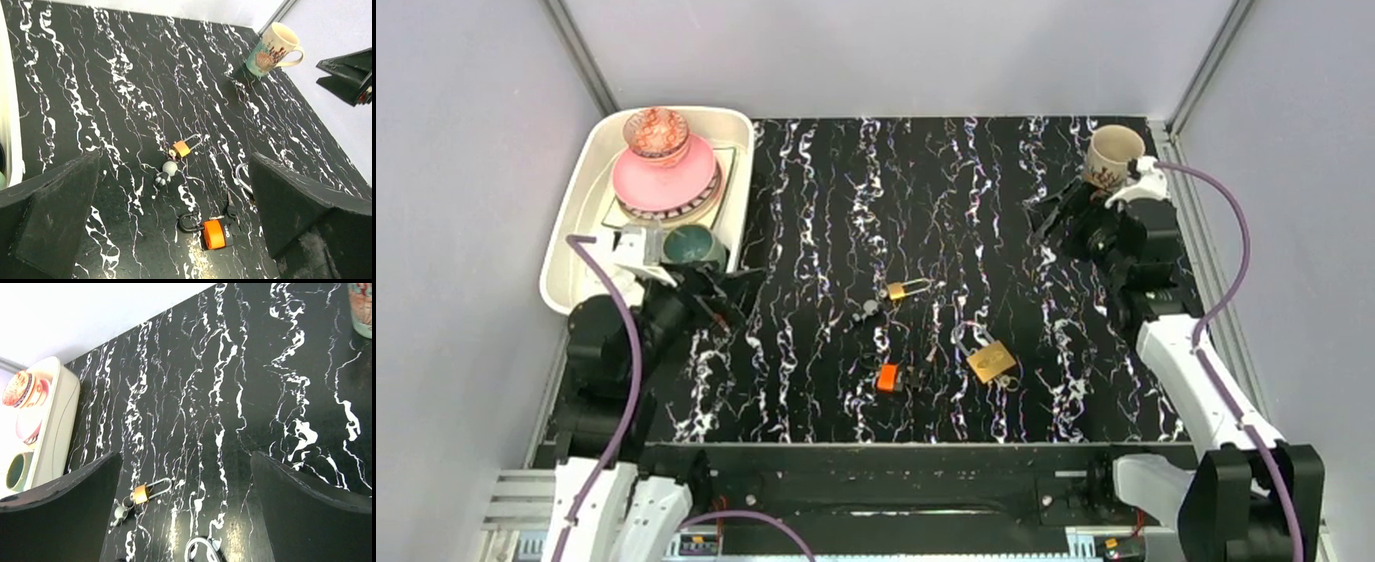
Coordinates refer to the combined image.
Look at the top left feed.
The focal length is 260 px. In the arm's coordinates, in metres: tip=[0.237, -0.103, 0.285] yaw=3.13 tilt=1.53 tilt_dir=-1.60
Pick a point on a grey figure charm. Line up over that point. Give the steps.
Grey figure charm: at (167, 172)
Where the gripper would land: (93, 253)
Error right in the image ≈ 0.097 m
Error up in the image ≈ 0.134 m
Image right, in the arm's axes = (cos(yaw), sin(yaw)) = (cos(3.13), sin(3.13)) = (-1.000, 0.012)
Image up, in the arm's axes = (-sin(yaw), cos(yaw)) = (-0.012, -1.000)
Move = error right * image right + error up * image up = 0.097 * (-1.000, 0.012) + 0.134 * (-0.012, -1.000) = (-0.099, -0.133) m
New position = tip + move = (0.237, -0.103) + (-0.099, -0.133) = (0.138, -0.236) m
Length of the move = sqrt((-0.099)^2 + (-0.133)^2) = 0.166 m
Lined up before the move (within 0.02 m)? 0.166 >= 0.02, so no
